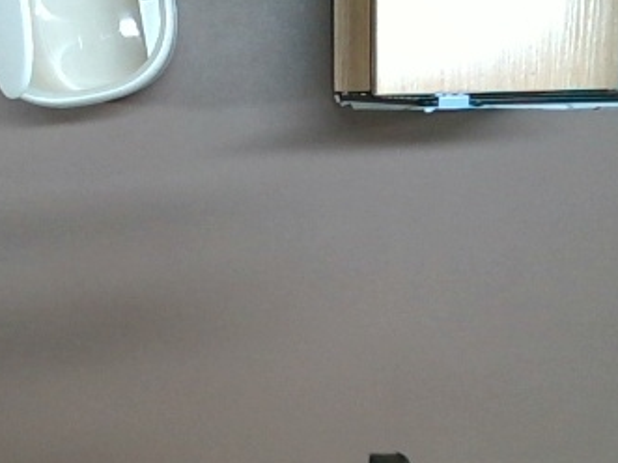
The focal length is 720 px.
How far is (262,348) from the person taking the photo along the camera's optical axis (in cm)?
64.7

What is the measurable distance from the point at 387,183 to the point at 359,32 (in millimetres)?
132

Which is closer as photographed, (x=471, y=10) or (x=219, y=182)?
(x=471, y=10)

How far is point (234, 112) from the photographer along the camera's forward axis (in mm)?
604

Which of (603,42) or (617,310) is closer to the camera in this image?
(603,42)

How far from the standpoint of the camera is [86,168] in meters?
0.595

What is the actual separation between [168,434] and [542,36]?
0.450m

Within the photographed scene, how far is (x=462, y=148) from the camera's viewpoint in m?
0.636

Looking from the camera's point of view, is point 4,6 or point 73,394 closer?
point 4,6

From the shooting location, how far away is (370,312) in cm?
65.3

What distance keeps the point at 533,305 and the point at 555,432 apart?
0.406 ft

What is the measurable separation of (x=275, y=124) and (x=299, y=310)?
16.6 cm

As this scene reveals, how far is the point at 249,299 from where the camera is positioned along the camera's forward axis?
0.637m

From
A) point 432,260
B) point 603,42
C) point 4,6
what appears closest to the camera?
point 4,6

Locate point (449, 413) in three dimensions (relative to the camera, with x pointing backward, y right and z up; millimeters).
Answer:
(-681, 124, -165)

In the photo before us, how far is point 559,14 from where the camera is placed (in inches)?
18.08

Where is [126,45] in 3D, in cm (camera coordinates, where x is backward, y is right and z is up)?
(-57.4, -15.1, 15.4)

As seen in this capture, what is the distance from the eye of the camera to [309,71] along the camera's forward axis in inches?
23.83

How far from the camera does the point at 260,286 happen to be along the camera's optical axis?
2.085 ft

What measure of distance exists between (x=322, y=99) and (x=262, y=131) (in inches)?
2.24

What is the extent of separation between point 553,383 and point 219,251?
0.326 m

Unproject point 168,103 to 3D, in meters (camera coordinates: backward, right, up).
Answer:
(-0.594, -0.118, 0.108)

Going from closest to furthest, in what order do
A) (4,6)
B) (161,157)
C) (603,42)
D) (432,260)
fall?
(4,6)
(603,42)
(161,157)
(432,260)
